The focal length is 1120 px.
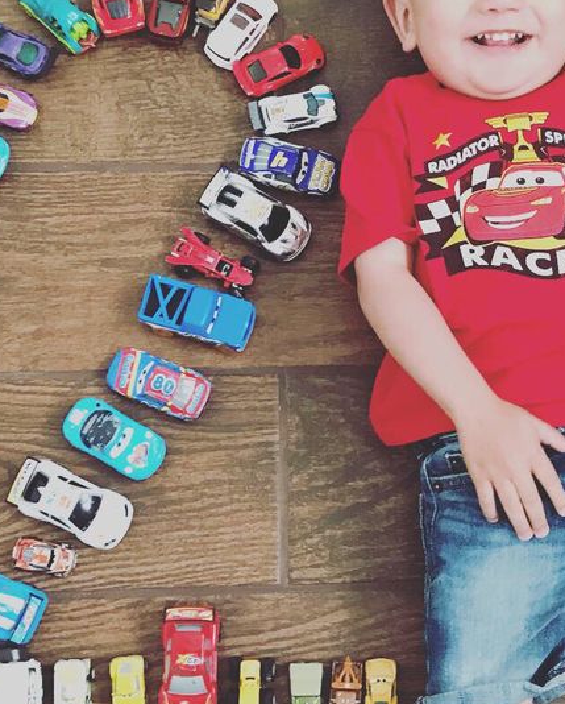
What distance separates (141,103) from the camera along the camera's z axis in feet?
3.93

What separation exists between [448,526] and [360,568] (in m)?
0.16

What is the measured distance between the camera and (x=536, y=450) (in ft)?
3.13

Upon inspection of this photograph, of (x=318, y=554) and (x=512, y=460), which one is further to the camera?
(x=318, y=554)

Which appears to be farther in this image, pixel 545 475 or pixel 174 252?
pixel 174 252

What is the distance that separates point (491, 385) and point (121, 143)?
477 millimetres

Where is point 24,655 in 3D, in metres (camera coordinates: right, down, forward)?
(-0.25, 0.30, 1.12)

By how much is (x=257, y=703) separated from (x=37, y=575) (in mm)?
251

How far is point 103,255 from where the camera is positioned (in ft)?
3.86

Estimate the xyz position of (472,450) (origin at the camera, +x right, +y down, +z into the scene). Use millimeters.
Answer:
(163, 84, 964)

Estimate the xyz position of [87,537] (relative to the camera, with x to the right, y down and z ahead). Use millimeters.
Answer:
(-190, 180, 1112)

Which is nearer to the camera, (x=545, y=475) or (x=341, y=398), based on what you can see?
(x=545, y=475)

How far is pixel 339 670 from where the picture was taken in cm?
110

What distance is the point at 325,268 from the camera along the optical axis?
3.85 feet

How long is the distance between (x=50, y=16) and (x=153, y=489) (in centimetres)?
50

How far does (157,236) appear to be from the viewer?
1180mm

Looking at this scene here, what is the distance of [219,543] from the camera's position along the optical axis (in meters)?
1.14

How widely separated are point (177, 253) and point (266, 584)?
344 millimetres

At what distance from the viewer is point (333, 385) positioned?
1156 mm

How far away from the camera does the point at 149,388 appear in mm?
1120

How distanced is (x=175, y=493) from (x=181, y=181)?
33 centimetres
